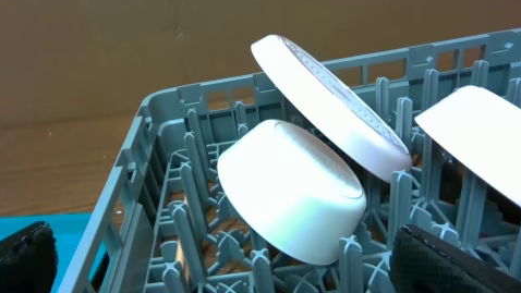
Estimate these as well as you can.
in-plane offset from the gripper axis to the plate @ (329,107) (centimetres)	right by 7.5, down by 3.0
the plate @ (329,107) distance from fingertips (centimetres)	17.9
